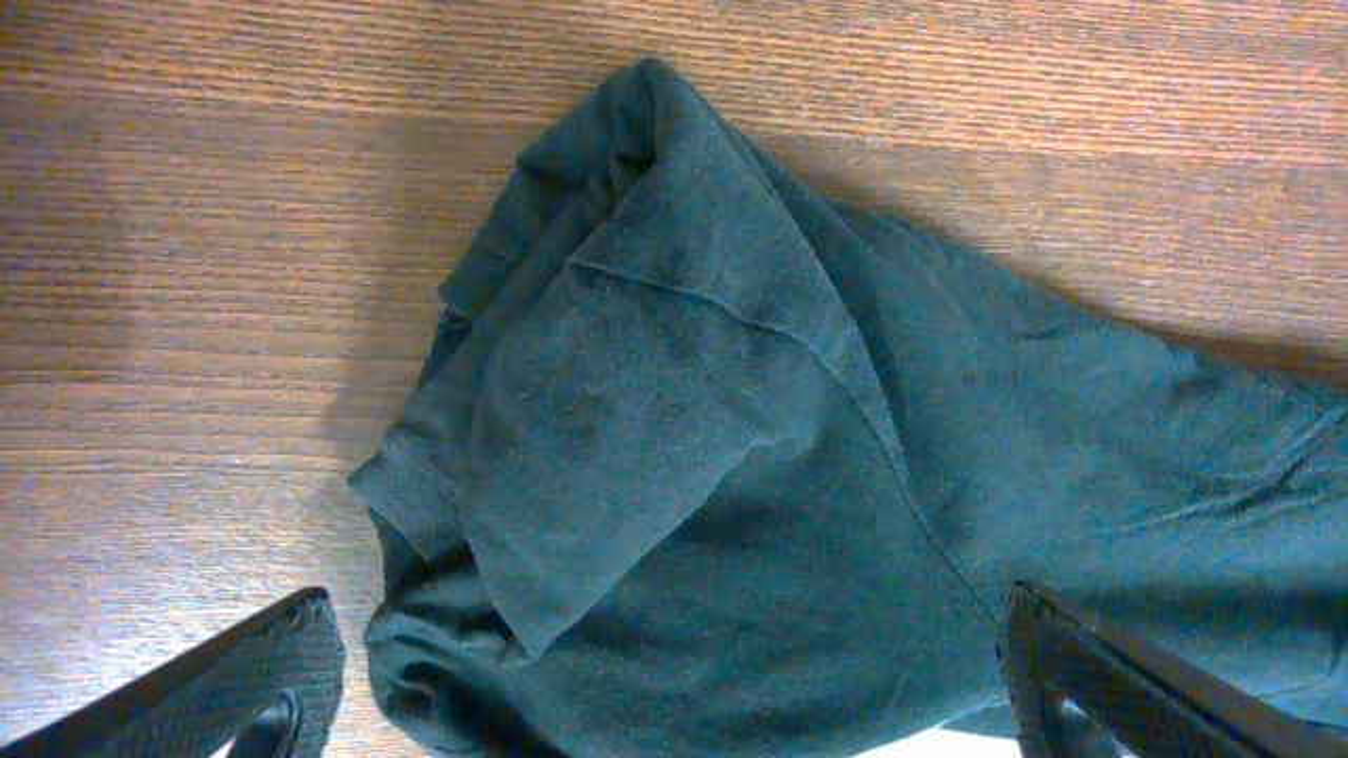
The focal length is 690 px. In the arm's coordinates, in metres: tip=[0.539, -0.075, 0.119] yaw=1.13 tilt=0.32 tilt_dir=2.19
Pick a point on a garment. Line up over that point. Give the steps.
Garment: at (696, 401)
Going straight down, the gripper lands at: (620, 454)
Offset right in the image ≈ 0.020 m
Offset up in the image ≈ 0.014 m
Image right, in the arm's axes = (cos(yaw), sin(yaw)) = (cos(1.13), sin(1.13)) = (0.427, 0.904)
Image up, in the arm's axes = (-sin(yaw), cos(yaw)) = (-0.904, 0.427)
Move = offset right × image right + offset up × image up = 0.020 × (0.427, 0.904) + 0.014 × (-0.904, 0.427) = (-0.004, 0.024) m
New position = tip + move = (0.539, -0.075) + (-0.004, 0.024) = (0.535, -0.051) m
Distance to move = √((-0.004)² + 0.024²) = 0.024 m
Lined up already (within 0.02 m)? 0.024 ≥ 0.02, so no
